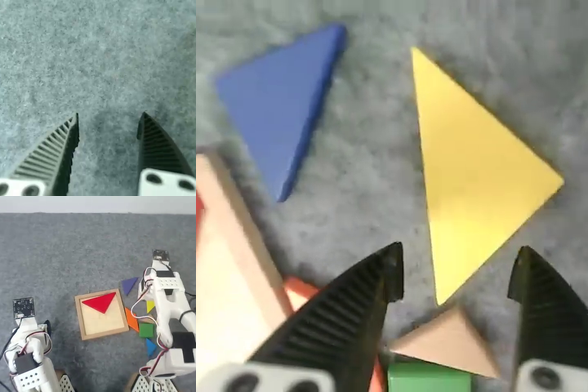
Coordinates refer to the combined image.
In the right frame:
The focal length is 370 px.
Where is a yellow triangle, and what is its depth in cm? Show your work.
Location: (475, 180)
Opposite edges: (424, 176), (548, 164)
Apparent size = √((548 - 424)² + (176 - 164)²) = 125 px
True size ≈ 4.4 cm
Distance = focal length · true size / apparent size = 370 · 4.4 / 125 = 13.0 cm
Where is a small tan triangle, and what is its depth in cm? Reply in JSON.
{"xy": [447, 338], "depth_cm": 15.3}
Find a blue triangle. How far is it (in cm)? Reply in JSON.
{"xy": [280, 93], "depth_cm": 12.9}
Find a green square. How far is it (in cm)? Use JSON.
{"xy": [426, 380], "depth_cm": 15.9}
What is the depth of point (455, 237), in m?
0.14
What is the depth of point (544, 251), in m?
0.15
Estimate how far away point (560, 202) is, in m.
0.14
